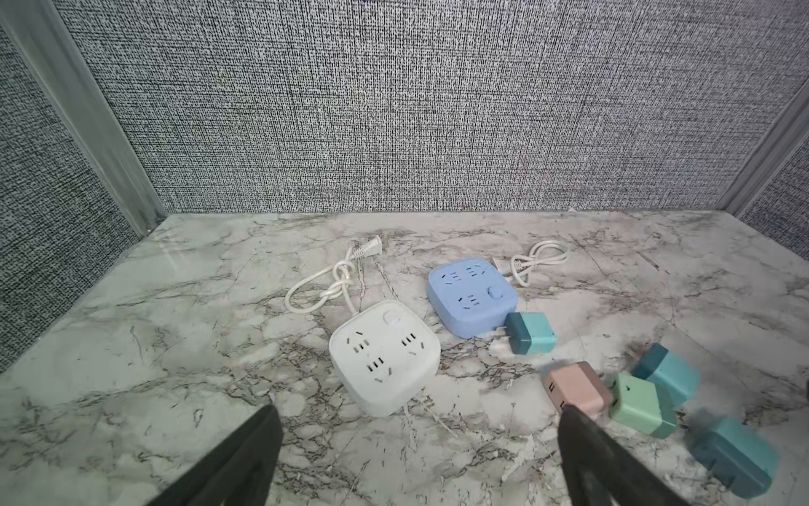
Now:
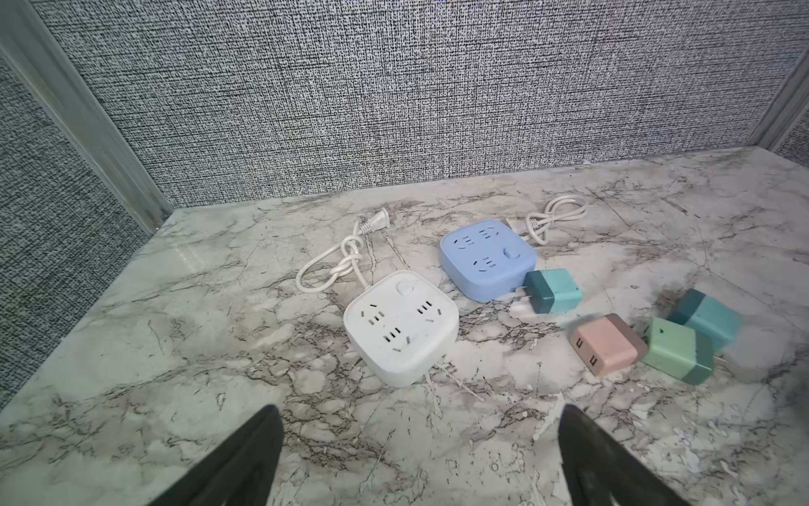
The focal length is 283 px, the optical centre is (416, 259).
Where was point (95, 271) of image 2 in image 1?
[80, 269]
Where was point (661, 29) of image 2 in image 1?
[642, 100]
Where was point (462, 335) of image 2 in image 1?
[442, 369]
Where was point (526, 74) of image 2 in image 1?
[521, 125]
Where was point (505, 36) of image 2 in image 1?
[503, 90]
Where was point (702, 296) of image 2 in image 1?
[665, 352]
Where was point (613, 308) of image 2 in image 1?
[585, 355]
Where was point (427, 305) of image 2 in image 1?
[411, 337]
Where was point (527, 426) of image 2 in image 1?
[497, 466]
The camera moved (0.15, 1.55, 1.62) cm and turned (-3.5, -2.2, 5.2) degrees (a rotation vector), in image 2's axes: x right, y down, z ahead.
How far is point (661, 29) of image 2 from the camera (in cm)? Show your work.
Match in image 1: (642, 100)
Lens distortion: small, but non-square pixels can throw off triangulation
Depth ≈ 45.9 cm
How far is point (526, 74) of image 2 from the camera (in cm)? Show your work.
Match in image 1: (521, 125)
Lens distortion: small, but non-square pixels can throw off triangulation
Depth ≈ 47.9 cm
